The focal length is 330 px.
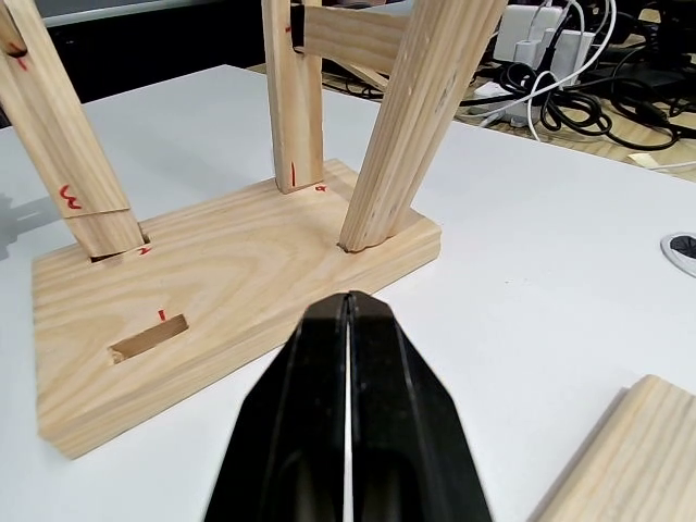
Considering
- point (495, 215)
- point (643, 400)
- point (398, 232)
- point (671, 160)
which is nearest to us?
point (643, 400)

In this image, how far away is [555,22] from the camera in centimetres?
42.3

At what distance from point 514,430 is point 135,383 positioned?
18.1 centimetres

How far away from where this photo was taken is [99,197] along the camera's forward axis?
199 mm

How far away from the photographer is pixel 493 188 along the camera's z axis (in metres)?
0.30

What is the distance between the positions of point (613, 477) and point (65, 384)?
242 millimetres

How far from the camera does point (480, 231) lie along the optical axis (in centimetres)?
26.1

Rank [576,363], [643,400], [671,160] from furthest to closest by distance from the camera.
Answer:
[671,160] → [576,363] → [643,400]

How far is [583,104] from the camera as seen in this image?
1.253 ft

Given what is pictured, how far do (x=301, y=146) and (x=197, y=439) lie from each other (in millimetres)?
205

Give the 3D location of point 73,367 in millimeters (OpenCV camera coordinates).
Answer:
(-134, 42, 161)

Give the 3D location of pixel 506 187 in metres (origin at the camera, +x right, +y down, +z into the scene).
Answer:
(0.144, -0.084, 0.300)

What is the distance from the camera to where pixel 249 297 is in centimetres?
18.8

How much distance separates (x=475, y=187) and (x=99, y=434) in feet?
1.05

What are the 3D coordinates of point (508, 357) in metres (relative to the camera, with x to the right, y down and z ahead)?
(0.090, 0.043, 0.185)

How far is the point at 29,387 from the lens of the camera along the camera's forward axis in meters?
0.18

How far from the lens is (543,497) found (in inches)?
5.55

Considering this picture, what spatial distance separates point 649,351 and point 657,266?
3.09 inches

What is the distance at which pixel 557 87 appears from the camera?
395mm

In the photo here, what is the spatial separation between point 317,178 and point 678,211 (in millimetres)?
297

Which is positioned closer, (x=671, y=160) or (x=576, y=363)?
(x=576, y=363)

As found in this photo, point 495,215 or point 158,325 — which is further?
point 495,215

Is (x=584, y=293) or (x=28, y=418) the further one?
(x=584, y=293)
